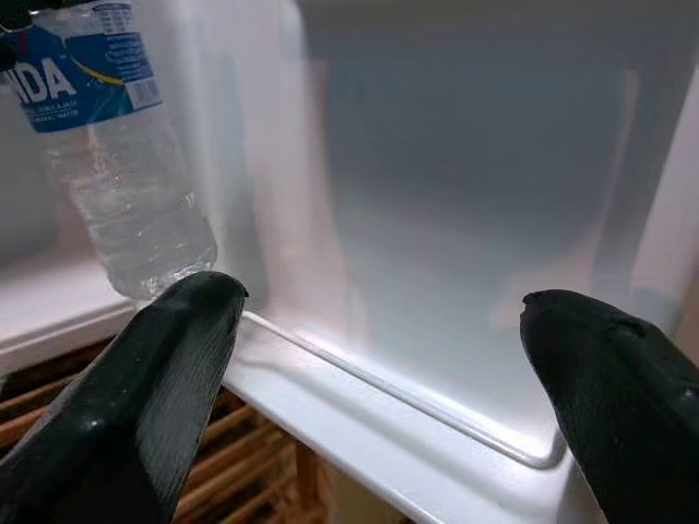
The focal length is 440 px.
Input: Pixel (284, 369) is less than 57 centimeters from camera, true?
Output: Yes.
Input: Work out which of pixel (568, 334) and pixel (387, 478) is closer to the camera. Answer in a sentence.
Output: Pixel (568, 334) is closer.
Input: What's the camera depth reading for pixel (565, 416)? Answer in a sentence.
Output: It's about 9 centimeters away.
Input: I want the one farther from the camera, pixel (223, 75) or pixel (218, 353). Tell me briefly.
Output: pixel (223, 75)
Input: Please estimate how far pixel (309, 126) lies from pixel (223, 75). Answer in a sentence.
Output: That's roughly 8 centimeters.
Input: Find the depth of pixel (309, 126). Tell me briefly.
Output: Roughly 27 centimeters.
